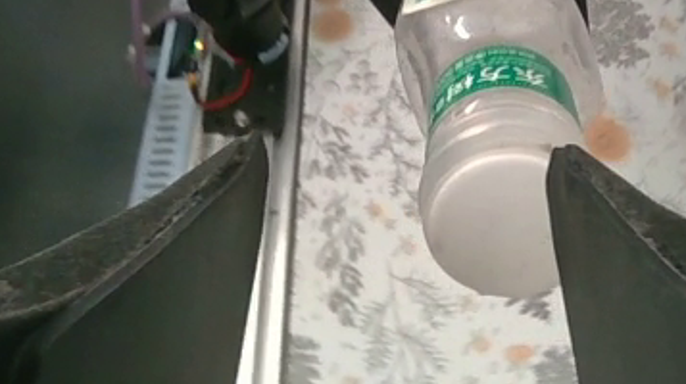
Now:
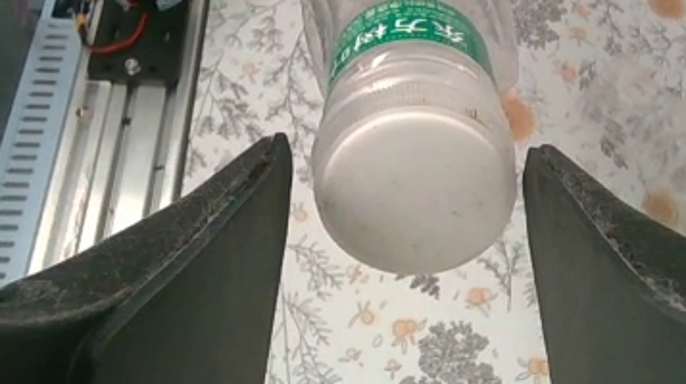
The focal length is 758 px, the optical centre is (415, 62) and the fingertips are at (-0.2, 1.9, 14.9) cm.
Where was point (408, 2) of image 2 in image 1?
[491, 51]
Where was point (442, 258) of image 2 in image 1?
[539, 283]
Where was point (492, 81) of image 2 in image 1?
[575, 118]
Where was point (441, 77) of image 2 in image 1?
[526, 120]
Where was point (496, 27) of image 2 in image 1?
[577, 63]
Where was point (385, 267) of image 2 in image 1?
[494, 295]
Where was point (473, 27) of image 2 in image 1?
[554, 67]
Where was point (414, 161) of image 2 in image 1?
[509, 197]
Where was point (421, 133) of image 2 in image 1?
[513, 171]
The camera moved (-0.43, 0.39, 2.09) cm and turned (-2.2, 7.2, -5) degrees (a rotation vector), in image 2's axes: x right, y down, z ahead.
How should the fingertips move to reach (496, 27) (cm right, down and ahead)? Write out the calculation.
In image 1: (577, 63)
Lens distortion: small
Without the rotation = (577, 63) rotated by (2.2, -7.2, 5) degrees = (480, 44)
Parallax in y = 44 - 27 = 17 px
Pixels from centre = 44 - 62 = -18 px
Depth = (focal length * move down - pixels from centre * move ahead) / parallax = (758 * 0.39 - (-18) * 2.09) / 17 = (295.62 - (-37.62)) / 17 = 333.24 / 17 = 19.6 cm
Right of the camera = (x - centre x) * depth / focal length = (496 - 415) * 19.6 / 758 = 2.1 cm
Down from the camera = (y - centre y) * depth / focal length = (27 - 62) * 19.6 / 758 = -0.9 cm
From the fingertips = (right, down, depth) - fingertips = (2.1, -0.9, 19.6) - (-0.2, 1.9, 14.9) = (2.3, -2.8, 4.7) cm
Between the fingers? no
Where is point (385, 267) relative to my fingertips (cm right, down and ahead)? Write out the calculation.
In image 1: (494, 295)
Lens distortion: small
Without the rotation = (494, 295) rotated by (2.2, -7.2, 5) degrees = (379, 265)
Parallax in x = 379 - 385 = -6 px, too small to triangulate
Depth by eye ~ 15.3 cm
Right of the camera = (x - centre x) * depth / focal length = (385 - 415) * 15.3 / 758 = -0.6 cm
Down from the camera = (y - centre y) * depth / focal length = (267 - 62) * 15.3 / 758 = 4.1 cm
From the fingertips = (right, down, depth) - fingertips = (-0.6, 4.1, 15.3) - (-0.2, 1.9, 14.9) = (-0.4, 2.2, 0.4) cm
Between the fingers? maybe
